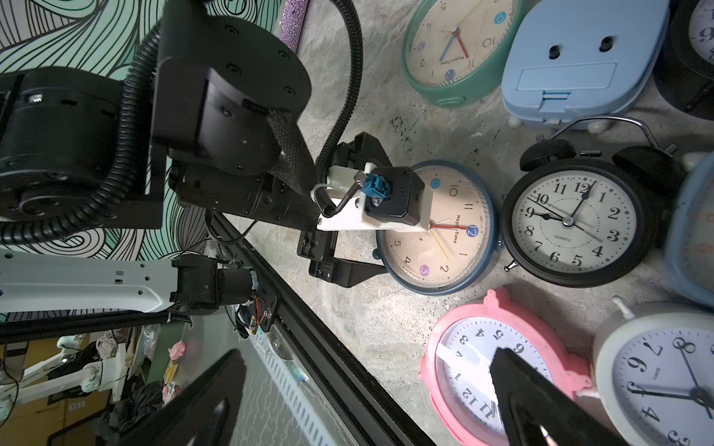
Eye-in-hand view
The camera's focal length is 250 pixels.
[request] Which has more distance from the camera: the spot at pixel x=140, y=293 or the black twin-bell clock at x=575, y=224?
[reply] spot at pixel x=140, y=293
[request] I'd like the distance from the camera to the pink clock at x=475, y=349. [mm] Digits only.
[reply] 204
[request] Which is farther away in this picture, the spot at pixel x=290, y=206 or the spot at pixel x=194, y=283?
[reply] spot at pixel x=194, y=283
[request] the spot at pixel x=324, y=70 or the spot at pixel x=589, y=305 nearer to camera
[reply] spot at pixel x=589, y=305
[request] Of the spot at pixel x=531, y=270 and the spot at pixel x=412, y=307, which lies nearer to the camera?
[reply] spot at pixel x=531, y=270
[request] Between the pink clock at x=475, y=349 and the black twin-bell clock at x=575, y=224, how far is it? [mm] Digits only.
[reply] 115
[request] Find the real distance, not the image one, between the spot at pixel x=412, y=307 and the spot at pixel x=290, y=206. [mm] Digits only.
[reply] 170
